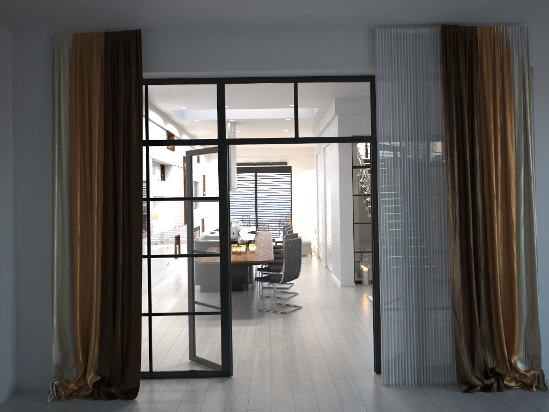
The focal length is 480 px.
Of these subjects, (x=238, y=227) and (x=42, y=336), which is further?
(x=238, y=227)

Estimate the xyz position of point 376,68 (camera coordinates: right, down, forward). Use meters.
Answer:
(0.87, -1.08, 4.09)

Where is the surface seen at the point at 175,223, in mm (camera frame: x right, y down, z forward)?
(-899, 270, 4297)

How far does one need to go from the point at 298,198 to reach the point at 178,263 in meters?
12.7

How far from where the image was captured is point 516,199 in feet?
13.3

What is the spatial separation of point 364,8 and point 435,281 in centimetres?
231

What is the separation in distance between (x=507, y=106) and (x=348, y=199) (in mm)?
4593

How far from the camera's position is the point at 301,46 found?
4.10 m

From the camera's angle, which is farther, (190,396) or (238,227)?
(238,227)

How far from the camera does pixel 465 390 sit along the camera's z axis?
12.7 ft

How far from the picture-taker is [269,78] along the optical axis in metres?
4.30

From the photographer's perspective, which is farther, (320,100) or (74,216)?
(320,100)

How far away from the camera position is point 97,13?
3714 mm

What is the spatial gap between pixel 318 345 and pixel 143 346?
6.20ft

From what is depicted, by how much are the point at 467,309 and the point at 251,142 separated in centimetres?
233

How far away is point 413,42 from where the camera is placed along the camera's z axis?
4074 millimetres

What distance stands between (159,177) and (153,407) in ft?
6.26

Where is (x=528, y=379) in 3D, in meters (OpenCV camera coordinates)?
(2.10, 1.53, 3.92)

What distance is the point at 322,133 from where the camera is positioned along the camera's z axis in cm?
432

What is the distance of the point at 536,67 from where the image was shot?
4122 millimetres

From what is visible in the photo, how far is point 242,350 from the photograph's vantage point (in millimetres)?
5020
